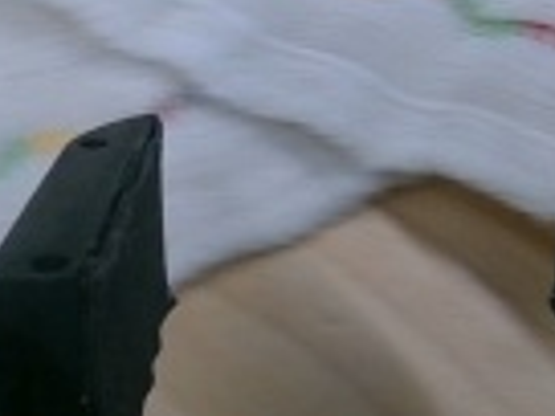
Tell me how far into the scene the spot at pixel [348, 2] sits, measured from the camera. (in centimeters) 15.7 cm.
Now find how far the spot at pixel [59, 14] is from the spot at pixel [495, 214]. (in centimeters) 8.0 cm.
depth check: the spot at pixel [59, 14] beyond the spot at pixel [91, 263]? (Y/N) Y.
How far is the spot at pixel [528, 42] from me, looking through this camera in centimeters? 15.6 cm.
